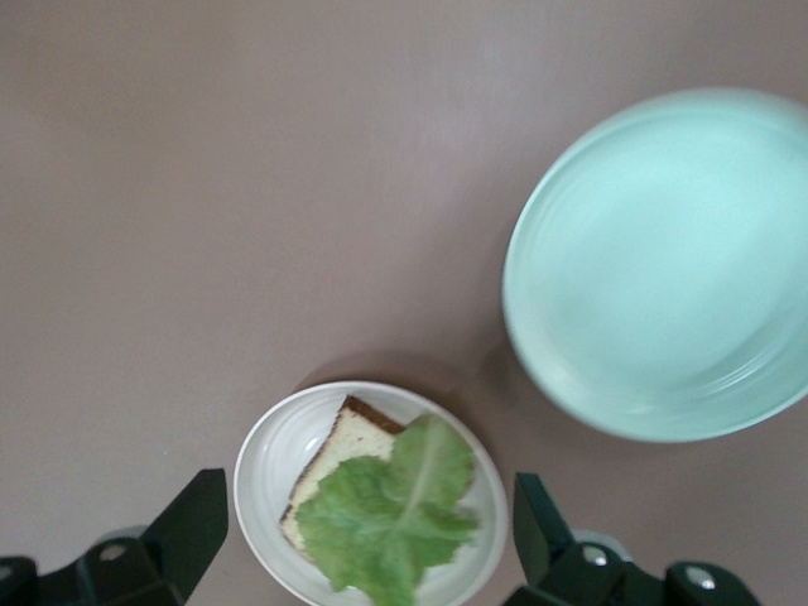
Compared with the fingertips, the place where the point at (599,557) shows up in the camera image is lower.
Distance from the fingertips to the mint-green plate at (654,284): 0.226 m.
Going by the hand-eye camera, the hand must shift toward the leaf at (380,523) down.
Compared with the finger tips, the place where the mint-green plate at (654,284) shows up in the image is higher.
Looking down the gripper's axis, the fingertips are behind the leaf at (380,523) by 0.172 m.
